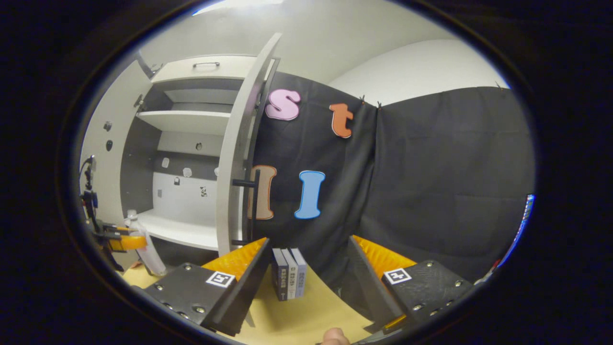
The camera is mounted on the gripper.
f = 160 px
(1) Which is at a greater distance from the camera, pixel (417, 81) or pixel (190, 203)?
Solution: pixel (417, 81)
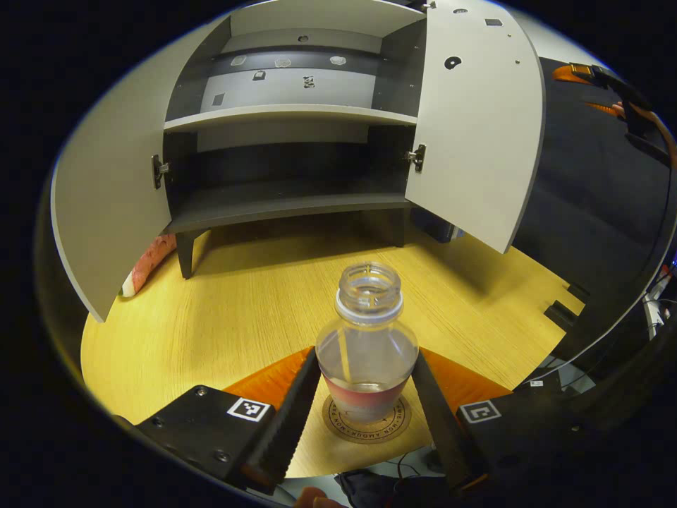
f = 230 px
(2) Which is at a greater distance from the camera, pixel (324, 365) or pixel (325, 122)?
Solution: pixel (325, 122)
